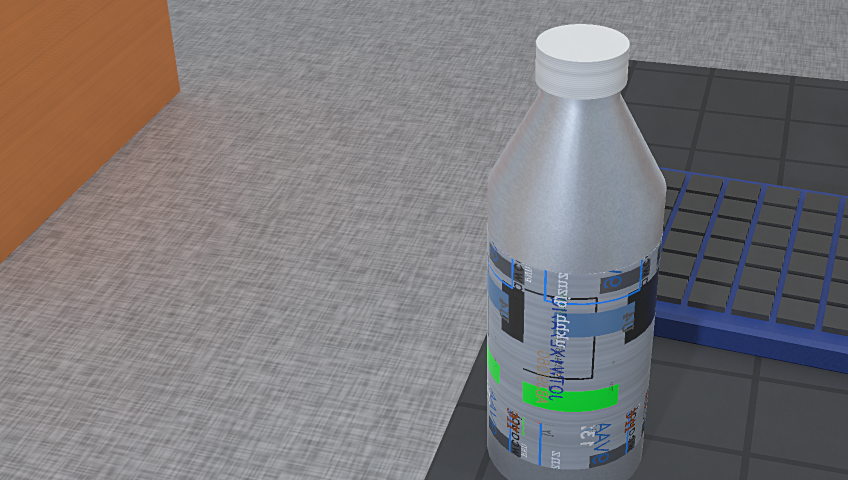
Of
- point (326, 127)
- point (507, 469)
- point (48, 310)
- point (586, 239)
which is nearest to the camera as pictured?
point (586, 239)

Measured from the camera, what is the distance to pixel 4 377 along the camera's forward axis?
181.8cm

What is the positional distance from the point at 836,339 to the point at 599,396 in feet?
0.45

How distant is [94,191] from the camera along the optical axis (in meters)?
2.27

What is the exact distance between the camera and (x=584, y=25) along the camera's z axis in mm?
412

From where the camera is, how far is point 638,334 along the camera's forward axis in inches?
17.20

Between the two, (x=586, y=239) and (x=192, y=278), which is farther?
(x=192, y=278)

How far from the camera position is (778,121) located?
2.358 feet

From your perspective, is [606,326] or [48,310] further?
[48,310]

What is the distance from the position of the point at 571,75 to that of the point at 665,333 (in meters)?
0.19

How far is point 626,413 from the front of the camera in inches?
17.87

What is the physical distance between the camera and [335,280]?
200.6 cm

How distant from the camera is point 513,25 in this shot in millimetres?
2857

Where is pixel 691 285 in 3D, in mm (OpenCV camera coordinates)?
(120, 20, 559)

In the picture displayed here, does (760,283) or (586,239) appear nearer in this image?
(586,239)

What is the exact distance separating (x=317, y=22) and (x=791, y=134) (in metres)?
2.29

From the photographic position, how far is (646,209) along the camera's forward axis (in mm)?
410

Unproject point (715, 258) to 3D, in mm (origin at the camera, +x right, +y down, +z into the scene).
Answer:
(134, 9, 572)

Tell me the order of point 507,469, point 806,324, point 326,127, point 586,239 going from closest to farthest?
point 586,239, point 507,469, point 806,324, point 326,127

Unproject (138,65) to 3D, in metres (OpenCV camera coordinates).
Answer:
(-0.557, -0.340, 2.420)

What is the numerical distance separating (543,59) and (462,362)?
1443mm

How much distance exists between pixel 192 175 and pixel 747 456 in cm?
191.7

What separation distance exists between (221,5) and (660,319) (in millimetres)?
2605
